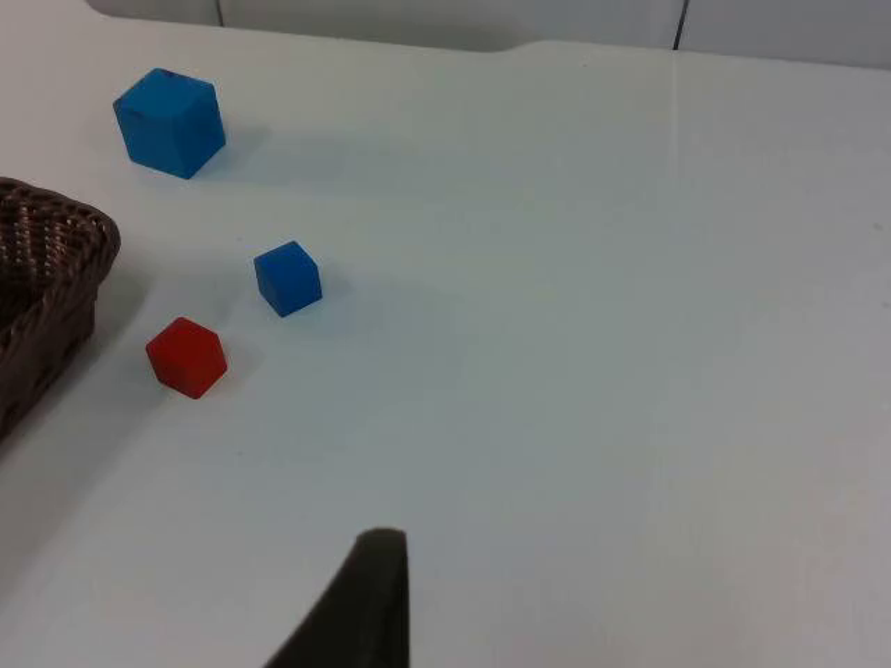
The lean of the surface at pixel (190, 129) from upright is 1 degree.
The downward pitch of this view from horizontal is 48 degrees.
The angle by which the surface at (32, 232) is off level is 60 degrees.
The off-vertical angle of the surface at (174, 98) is 89 degrees.
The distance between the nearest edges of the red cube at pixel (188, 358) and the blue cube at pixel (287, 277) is 0.046 meters.
